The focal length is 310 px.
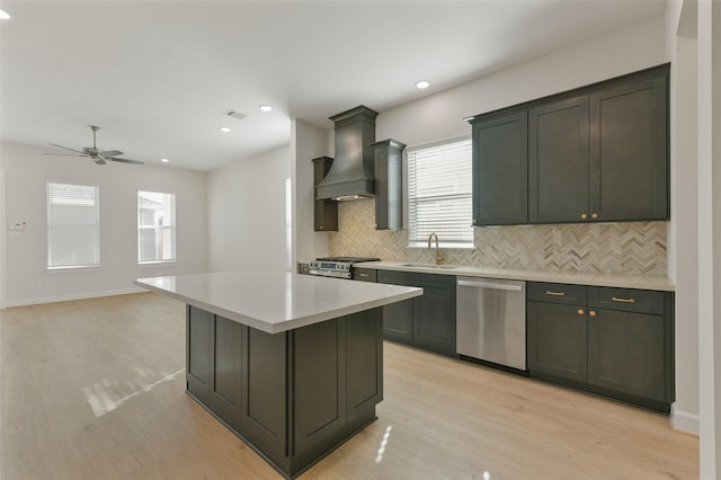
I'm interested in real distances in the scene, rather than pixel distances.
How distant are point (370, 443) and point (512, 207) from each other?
243 centimetres

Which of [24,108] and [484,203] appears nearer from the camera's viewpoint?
[484,203]

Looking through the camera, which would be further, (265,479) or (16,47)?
(16,47)

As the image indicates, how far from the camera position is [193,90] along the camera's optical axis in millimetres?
3881

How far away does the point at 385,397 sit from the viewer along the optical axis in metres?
2.52

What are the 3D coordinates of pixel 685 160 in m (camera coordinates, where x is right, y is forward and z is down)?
(2.14, 2.07, -0.52)

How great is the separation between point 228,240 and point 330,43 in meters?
5.98

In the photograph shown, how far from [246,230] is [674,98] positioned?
7.04 m

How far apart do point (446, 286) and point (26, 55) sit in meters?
4.78

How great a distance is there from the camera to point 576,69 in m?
3.01

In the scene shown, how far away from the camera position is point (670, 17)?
229 centimetres

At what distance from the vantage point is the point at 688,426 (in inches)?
79.7

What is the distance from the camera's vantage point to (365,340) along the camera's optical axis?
6.75 feet

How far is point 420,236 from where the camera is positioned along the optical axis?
4207 mm

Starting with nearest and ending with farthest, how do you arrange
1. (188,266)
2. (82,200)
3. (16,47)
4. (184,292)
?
1. (184,292)
2. (16,47)
3. (82,200)
4. (188,266)

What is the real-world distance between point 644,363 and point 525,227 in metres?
1.50

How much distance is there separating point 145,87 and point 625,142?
4986 mm

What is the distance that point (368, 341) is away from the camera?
2082 mm

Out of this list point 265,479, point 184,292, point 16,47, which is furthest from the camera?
point 16,47

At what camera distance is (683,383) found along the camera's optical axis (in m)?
2.04

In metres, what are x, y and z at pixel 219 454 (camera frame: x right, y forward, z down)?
(-0.83, 1.83, 1.26)

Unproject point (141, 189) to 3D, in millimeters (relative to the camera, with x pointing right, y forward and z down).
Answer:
(-5132, 7340, -1174)

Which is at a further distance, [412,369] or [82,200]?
[82,200]
